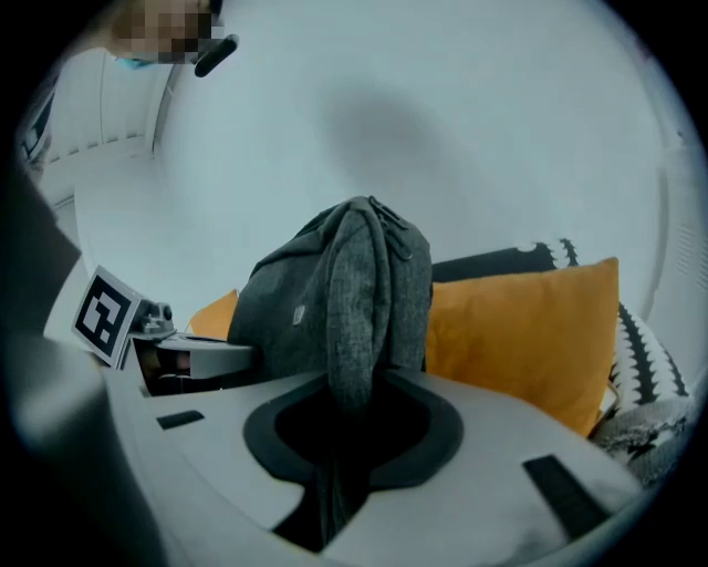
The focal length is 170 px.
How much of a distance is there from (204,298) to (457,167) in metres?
2.145

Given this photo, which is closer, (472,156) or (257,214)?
(472,156)

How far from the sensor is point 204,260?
1.032 metres

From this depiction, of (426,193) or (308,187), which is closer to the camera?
(426,193)

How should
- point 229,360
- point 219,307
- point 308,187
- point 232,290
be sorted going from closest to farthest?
point 229,360 → point 308,187 → point 219,307 → point 232,290

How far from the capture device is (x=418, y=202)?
0.352 m

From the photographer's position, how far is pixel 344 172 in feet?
1.286

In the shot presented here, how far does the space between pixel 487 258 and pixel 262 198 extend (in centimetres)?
73.5

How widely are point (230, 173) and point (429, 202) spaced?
31.83 inches

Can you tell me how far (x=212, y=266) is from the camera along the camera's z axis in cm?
99.6

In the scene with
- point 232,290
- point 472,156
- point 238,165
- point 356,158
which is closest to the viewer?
point 472,156

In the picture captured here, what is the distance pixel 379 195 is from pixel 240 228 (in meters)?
0.668

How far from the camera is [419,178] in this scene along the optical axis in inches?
12.90

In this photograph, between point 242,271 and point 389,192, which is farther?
point 242,271

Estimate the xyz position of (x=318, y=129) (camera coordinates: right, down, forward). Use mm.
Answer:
(-103, -421, 361)

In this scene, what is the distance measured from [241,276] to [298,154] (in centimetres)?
73.9

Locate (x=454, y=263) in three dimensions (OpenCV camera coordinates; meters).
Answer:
(0.236, -0.042, 0.362)

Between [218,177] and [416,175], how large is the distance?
896 mm

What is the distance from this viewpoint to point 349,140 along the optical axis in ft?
1.143

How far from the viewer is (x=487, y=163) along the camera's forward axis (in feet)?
0.819

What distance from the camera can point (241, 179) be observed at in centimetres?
54.7

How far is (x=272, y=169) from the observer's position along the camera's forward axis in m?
0.475

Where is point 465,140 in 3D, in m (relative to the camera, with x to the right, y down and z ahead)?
(0.231, -0.295, 0.248)
